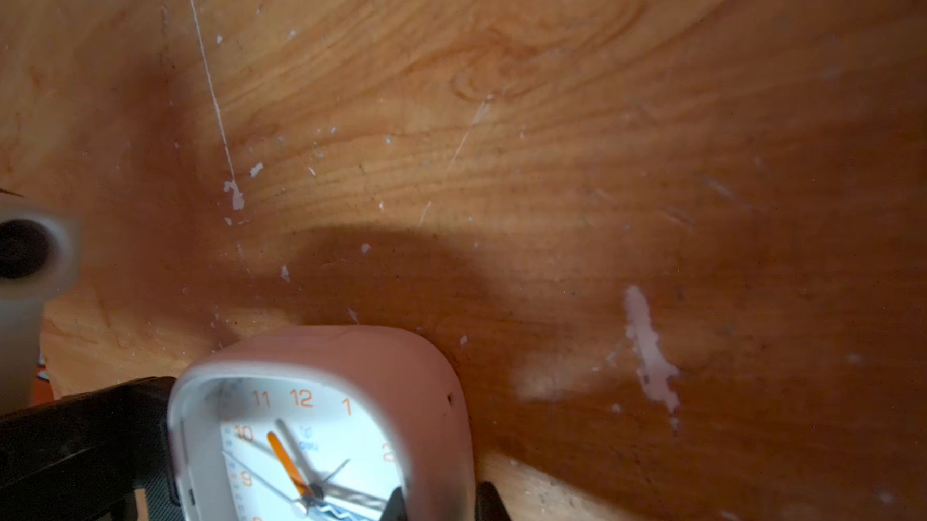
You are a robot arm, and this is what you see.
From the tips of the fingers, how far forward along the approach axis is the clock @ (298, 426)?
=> about 0.020 m
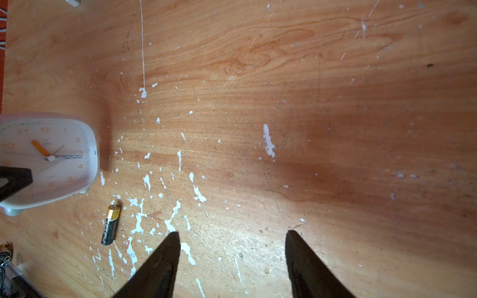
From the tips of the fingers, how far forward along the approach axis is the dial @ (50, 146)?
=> about 0.113 m
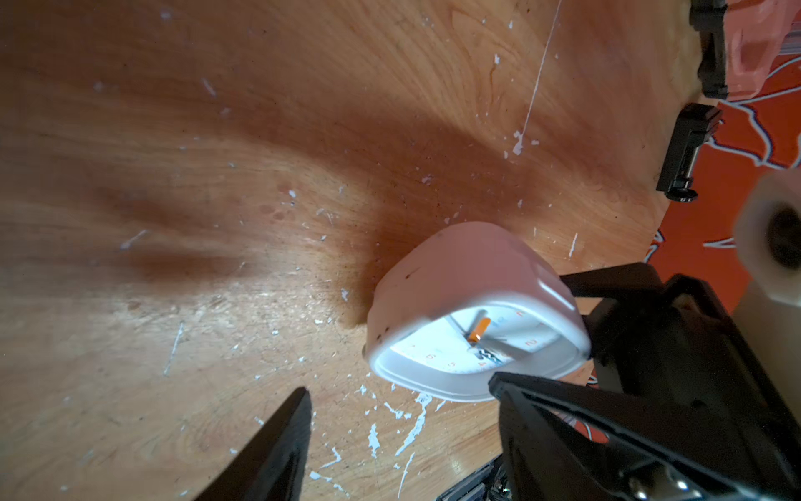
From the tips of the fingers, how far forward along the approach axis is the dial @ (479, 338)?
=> about 0.067 m
